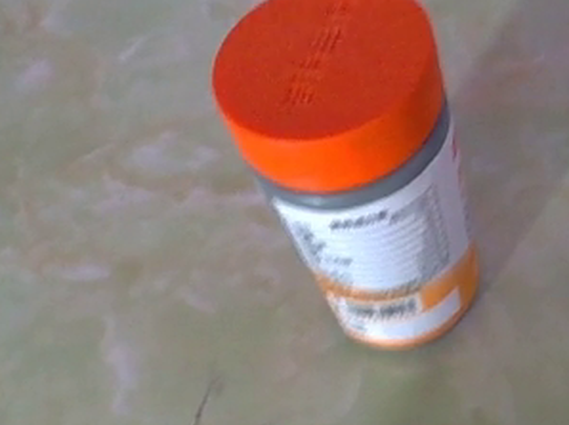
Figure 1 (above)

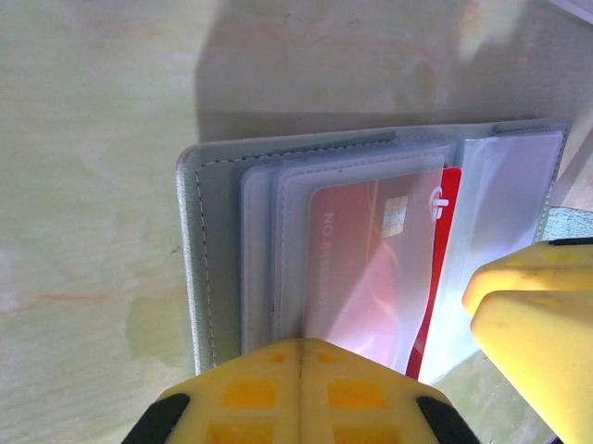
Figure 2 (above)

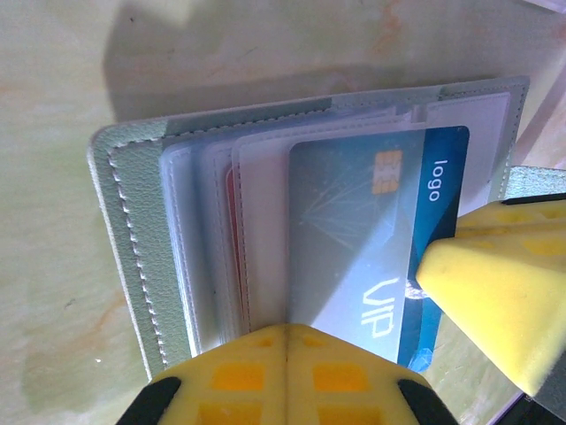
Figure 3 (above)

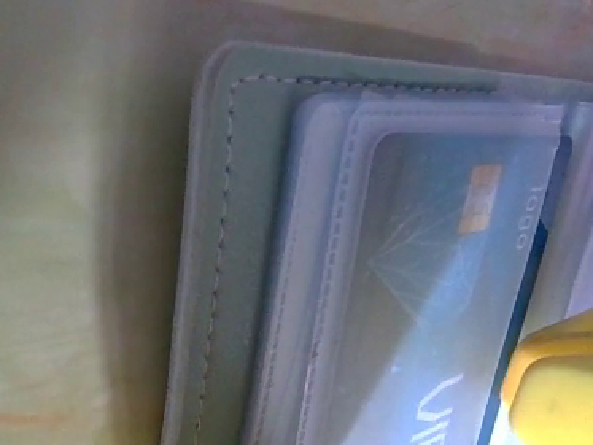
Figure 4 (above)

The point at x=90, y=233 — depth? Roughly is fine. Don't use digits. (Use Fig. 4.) seven centimetres
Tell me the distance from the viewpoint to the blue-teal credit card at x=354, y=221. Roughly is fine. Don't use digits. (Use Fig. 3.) nine centimetres
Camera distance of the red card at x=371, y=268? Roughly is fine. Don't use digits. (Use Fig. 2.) ten centimetres
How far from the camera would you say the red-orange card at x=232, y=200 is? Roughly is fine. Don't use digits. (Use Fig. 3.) seven centimetres
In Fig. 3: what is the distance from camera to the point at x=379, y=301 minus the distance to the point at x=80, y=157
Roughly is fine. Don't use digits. four centimetres
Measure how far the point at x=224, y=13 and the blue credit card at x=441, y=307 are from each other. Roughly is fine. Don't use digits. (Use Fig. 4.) six centimetres
